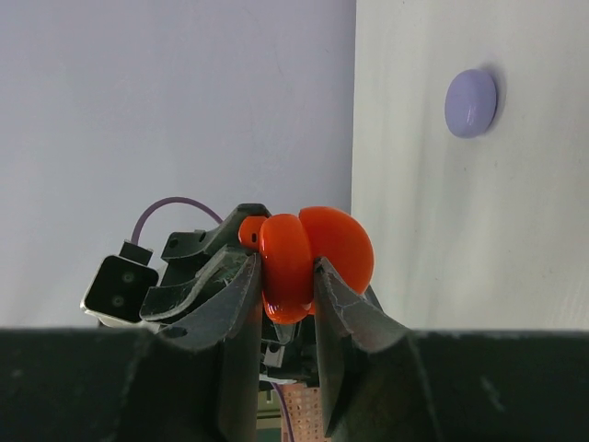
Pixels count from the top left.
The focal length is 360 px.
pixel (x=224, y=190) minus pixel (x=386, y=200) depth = 27.6 cm
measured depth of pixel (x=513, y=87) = 23.2 cm
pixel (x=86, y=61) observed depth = 68.2 cm
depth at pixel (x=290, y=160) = 77.7 cm
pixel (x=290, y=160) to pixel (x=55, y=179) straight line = 50.4 cm
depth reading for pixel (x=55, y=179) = 76.1 cm
